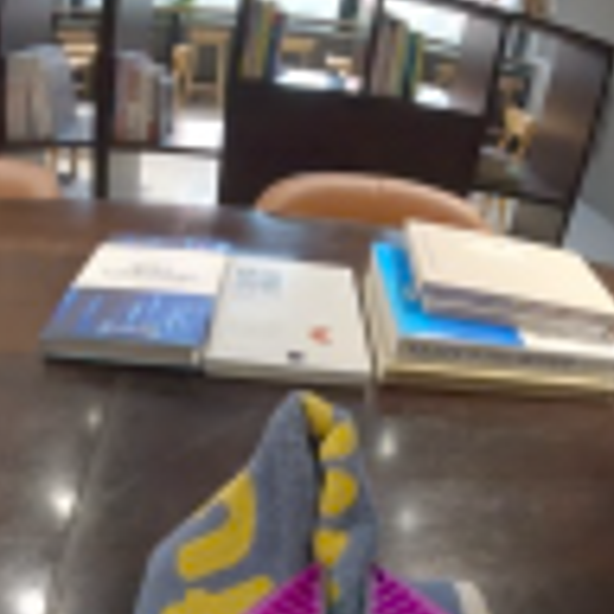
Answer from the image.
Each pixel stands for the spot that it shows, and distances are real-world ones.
point (201, 367) to point (35, 335) dist ... 0.6 feet
closer: point (28, 124) or point (35, 335) ... Point (35, 335)
depth at point (3, 489) ... 1.1 feet
point (367, 92) to point (233, 150) straight line ... 1.3 feet
